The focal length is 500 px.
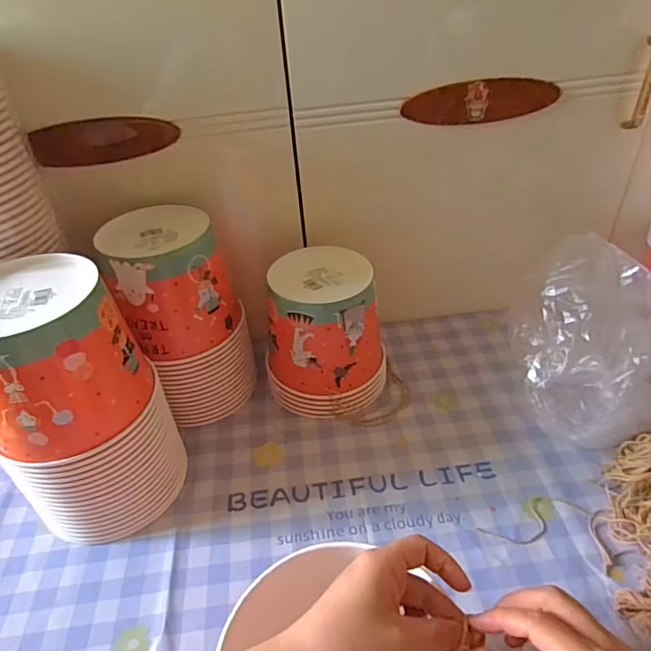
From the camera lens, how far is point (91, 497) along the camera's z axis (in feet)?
1.632

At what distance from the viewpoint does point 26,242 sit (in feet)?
1.688

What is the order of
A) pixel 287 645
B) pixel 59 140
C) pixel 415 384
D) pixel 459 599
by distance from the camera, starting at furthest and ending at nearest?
pixel 415 384 > pixel 59 140 > pixel 459 599 > pixel 287 645

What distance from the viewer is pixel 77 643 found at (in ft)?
1.482

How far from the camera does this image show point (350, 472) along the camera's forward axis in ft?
1.911

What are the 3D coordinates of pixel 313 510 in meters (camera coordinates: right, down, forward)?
(-0.013, 0.205, 0.547)

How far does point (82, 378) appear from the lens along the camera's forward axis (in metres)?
0.429

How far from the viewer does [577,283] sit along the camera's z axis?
553mm

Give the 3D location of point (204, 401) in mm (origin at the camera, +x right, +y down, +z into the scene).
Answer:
(-156, 99, 639)

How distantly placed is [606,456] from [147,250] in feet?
1.893

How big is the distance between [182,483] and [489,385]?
42.1 cm

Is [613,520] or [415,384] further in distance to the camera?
[415,384]

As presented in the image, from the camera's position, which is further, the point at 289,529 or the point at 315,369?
the point at 315,369

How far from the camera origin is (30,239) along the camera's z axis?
51.9 cm

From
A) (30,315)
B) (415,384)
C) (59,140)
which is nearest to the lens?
(30,315)

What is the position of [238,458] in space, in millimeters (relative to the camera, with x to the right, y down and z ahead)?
(-108, 165, 612)

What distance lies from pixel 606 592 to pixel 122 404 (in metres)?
0.484

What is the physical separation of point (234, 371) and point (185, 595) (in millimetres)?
274

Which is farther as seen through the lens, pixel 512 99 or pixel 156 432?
pixel 512 99

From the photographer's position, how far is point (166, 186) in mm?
899

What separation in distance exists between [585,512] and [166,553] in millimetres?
444

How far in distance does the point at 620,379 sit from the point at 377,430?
277 millimetres

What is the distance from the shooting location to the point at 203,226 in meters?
0.592
